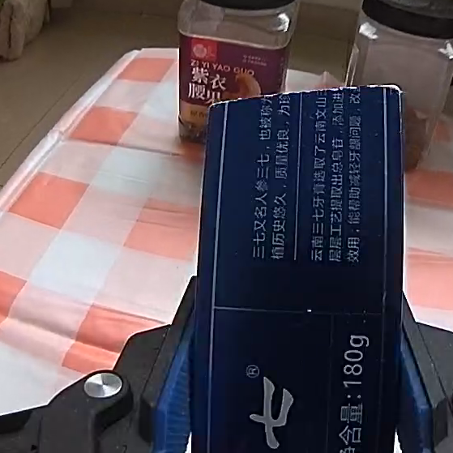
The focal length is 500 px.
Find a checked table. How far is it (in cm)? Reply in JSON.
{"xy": [75, 214], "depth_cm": 38.3}
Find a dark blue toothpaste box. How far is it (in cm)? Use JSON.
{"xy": [303, 319], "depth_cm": 9.4}
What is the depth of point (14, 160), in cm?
82.4
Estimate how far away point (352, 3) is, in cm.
127.1
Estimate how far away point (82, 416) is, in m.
0.068
